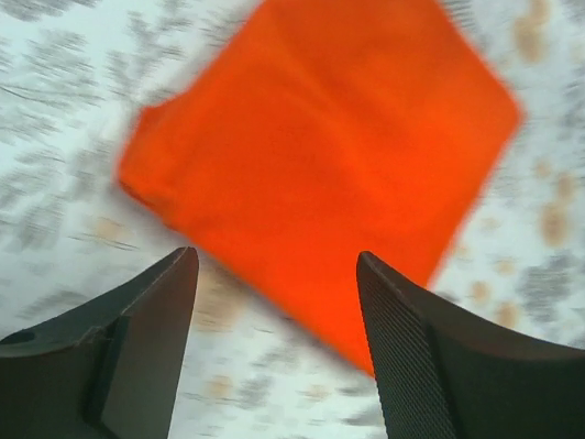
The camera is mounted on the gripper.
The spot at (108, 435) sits 76 mm from the camera.
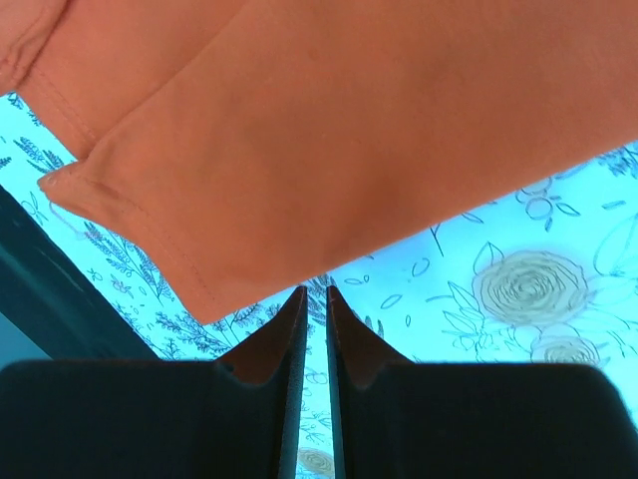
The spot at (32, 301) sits 275 mm from the camera.
